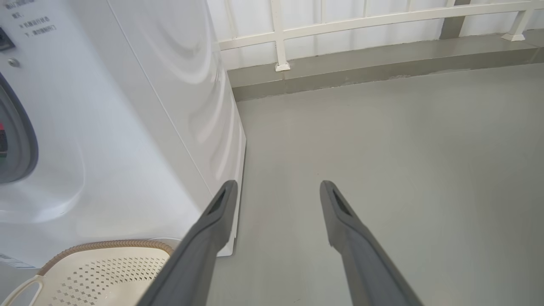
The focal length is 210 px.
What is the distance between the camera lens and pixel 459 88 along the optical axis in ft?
2.511

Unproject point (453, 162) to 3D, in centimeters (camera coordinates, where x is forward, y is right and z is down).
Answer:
(53.1, 47.8, 2.6)

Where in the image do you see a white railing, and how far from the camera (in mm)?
[340,25], 863 mm

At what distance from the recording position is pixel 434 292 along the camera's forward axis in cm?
34.3

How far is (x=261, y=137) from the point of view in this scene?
2.449 feet

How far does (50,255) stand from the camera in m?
0.418

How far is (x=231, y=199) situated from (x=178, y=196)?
0.229 metres

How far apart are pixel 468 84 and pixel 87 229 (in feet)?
4.028

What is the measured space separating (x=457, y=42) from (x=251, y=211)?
120.7 cm

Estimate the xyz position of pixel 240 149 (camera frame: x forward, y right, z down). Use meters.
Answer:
(0.625, -0.090, -0.009)

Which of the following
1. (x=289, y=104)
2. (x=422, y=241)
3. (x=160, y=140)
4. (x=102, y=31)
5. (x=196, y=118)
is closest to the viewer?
(x=102, y=31)

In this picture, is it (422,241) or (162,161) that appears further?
(422,241)

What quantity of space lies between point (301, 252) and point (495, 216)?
414mm

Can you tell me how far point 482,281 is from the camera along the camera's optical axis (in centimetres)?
33.9

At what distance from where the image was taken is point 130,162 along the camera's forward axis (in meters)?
0.242

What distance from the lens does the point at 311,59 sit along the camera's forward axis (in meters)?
1.048

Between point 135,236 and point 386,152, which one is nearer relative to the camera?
point 135,236

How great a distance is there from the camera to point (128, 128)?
0.690 ft
